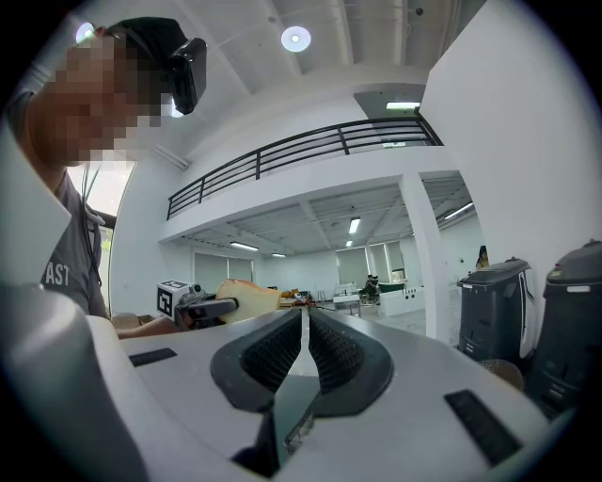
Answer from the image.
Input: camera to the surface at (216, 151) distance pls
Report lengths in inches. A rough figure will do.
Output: About 119 in.
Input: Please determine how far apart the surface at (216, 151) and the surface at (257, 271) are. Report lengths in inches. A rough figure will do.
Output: About 234 in.
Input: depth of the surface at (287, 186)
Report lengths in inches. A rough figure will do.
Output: About 75 in.
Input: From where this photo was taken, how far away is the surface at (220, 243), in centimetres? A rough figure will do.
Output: About 450 cm.
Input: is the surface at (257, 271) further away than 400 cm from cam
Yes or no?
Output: Yes.
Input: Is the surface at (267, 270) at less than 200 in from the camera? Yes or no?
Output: No.
